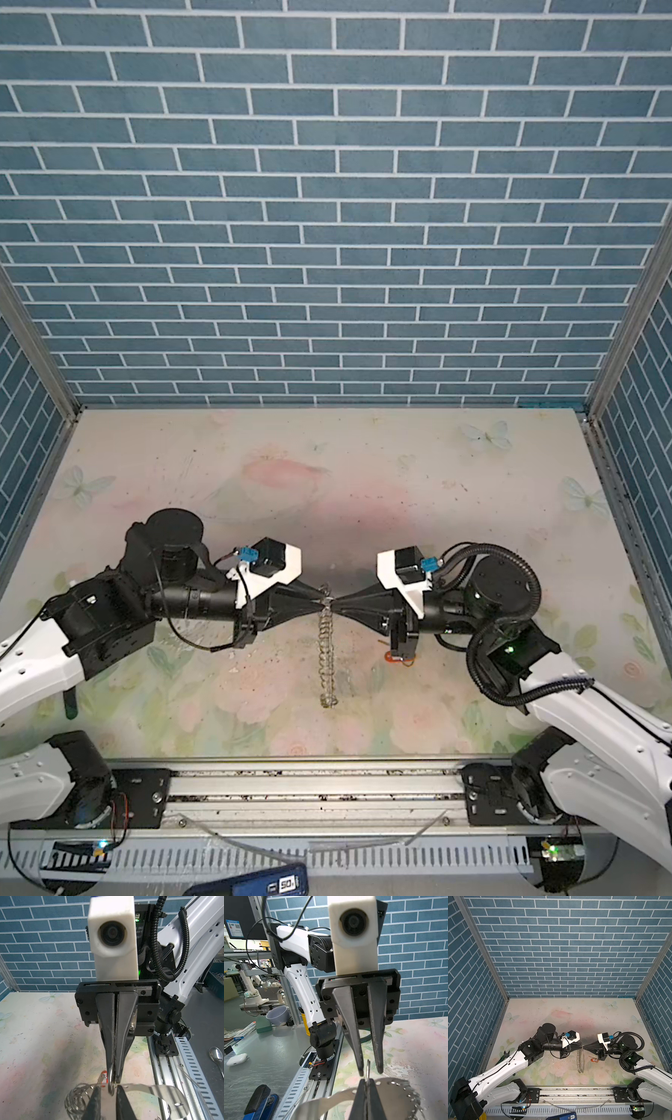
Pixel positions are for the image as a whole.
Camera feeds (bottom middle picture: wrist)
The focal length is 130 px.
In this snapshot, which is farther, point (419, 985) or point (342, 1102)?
point (419, 985)

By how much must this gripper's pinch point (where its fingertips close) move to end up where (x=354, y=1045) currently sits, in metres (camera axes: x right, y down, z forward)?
(-0.004, -0.021, 0.026)

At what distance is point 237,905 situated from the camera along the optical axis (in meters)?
0.710

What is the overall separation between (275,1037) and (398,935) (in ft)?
2.585

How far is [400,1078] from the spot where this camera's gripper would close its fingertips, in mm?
348

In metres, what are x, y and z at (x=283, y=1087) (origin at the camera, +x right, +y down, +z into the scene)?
(-0.158, 0.236, 0.439)

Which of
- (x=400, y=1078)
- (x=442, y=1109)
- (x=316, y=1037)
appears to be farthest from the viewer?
(x=316, y=1037)

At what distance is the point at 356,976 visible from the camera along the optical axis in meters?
0.153

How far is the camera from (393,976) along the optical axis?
0.140 metres

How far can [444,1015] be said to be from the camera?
2.111 ft

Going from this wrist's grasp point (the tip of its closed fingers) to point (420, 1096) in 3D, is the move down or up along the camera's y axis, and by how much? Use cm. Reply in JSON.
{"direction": "down", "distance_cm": 16.8}

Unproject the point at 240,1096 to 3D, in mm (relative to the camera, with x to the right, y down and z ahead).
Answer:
(-282, 253, 452)

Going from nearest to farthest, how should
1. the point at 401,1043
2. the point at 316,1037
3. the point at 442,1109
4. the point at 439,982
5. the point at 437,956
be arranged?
the point at 442,1109 → the point at 316,1037 → the point at 401,1043 → the point at 437,956 → the point at 439,982

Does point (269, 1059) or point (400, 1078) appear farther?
point (269, 1059)

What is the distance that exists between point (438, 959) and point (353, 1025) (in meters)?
0.718

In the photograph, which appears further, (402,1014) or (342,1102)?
(402,1014)

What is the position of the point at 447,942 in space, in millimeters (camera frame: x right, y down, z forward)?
(546, -309, 526)

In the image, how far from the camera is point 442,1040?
0.448 meters

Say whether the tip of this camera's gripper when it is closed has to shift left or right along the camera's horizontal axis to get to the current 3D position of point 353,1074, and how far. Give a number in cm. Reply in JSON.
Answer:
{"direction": "right", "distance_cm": 3.8}

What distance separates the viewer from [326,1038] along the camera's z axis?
0.451 meters

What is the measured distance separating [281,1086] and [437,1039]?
0.607 meters

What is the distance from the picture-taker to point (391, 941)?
0.584 meters

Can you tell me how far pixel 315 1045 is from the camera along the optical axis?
0.445m

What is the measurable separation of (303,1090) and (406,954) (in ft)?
2.269

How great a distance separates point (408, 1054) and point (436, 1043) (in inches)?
5.61

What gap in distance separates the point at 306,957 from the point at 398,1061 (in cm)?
43.6

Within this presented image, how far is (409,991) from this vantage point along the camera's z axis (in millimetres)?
642
